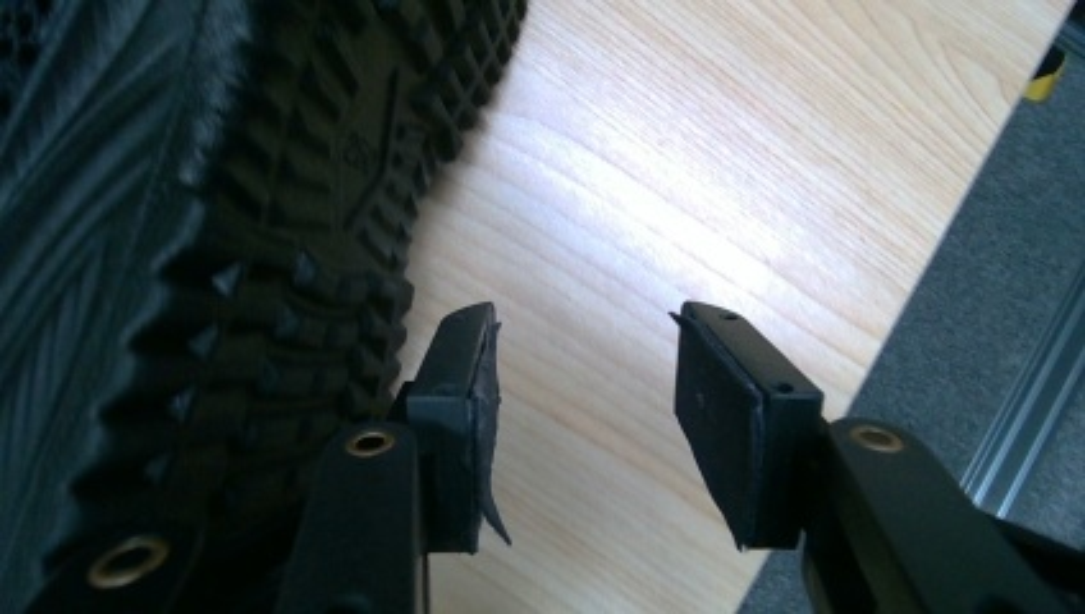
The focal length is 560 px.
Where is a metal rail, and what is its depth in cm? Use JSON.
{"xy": [1037, 413], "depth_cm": 83.9}
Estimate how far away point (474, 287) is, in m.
0.16
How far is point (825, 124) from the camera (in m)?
0.18
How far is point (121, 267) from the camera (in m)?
0.07
